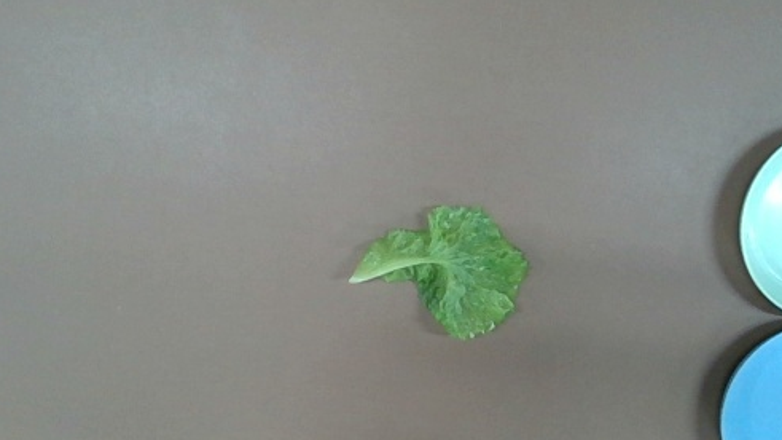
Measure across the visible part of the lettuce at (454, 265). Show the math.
True size ≈ 14.1 cm
Opposite edges: (389, 231), (514, 298)
Size in pixels = √((514 - 389)² + (298 - 231)²) = 142 px
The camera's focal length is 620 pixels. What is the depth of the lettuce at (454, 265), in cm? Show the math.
Distance = focal length · true size / size in pixels = 620 · 14.1 / 142 = 61.6 cm
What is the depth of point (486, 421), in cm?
64.8
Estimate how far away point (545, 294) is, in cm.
63.2
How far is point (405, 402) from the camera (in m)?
0.643
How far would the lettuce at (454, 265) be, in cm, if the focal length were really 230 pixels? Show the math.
Distance = focal length · true size / size in pixels = 230 · 14.1 / 142 = 22.8 cm
